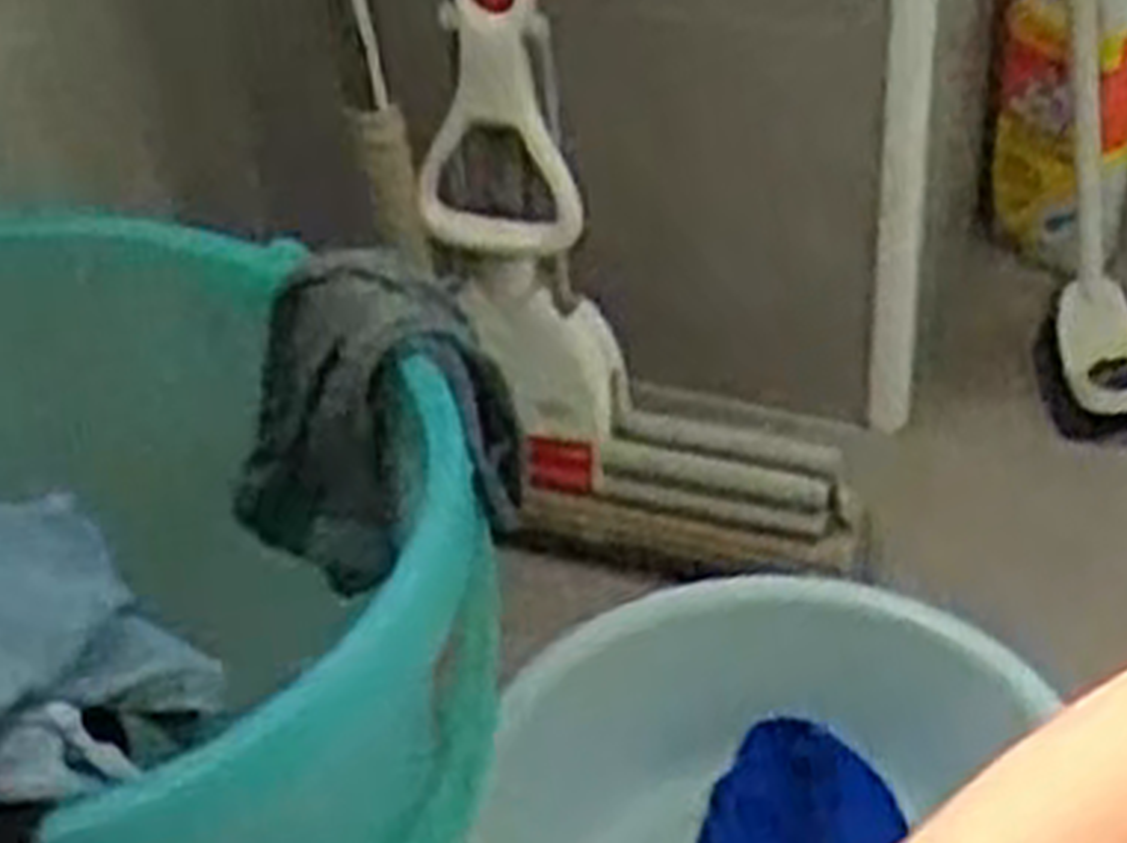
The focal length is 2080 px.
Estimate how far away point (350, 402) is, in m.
0.770
